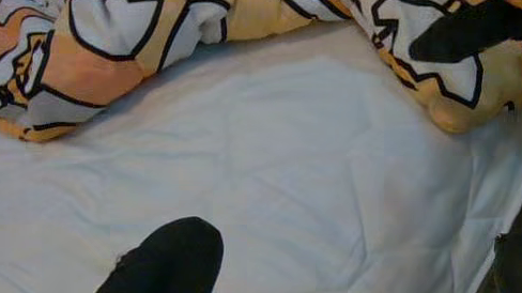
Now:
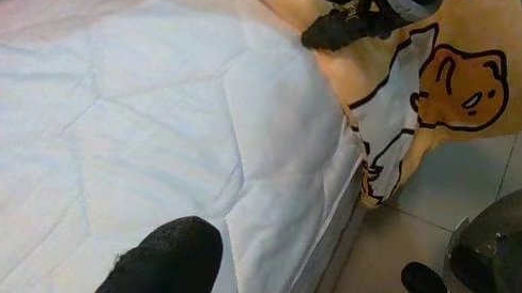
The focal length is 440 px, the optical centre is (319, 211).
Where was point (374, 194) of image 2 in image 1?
hidden
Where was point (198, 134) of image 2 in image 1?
[323, 206]
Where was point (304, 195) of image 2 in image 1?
[429, 272]
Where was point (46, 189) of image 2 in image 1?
hidden
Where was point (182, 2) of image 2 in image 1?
[311, 86]
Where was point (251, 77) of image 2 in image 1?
[376, 151]
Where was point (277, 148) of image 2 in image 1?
[402, 221]
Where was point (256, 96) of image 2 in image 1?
[381, 169]
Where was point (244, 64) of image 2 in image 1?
[369, 139]
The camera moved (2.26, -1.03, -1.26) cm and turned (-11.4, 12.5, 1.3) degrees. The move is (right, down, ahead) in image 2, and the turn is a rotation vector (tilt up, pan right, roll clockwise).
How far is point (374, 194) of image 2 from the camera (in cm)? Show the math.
In image 1: hidden, so can't triangulate
Estimated depth ≈ 51.5 cm
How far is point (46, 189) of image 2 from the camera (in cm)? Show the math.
In image 1: hidden, so can't triangulate
Estimated depth ≈ 31.0 cm
